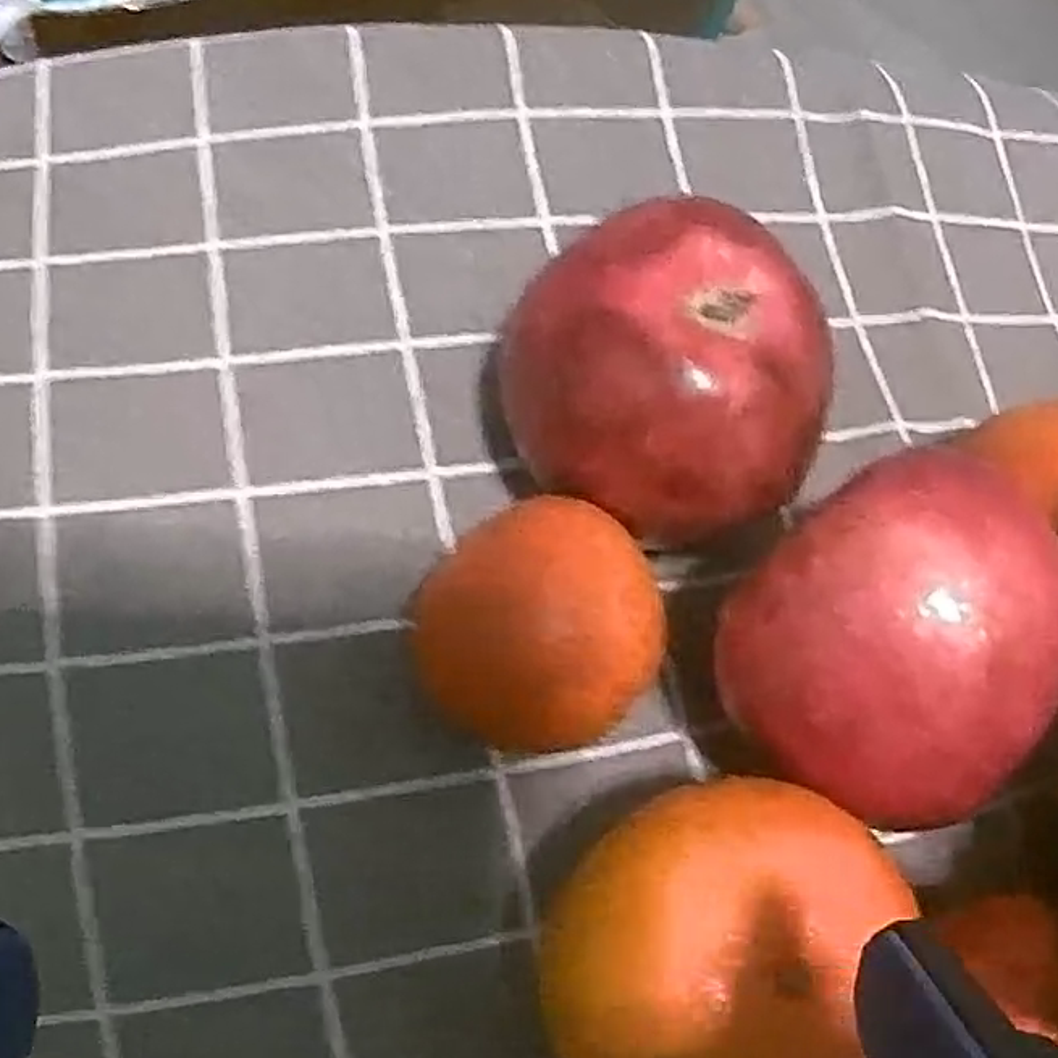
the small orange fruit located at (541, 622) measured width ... 4.5 centimeters
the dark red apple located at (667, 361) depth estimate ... 16.2 centimeters
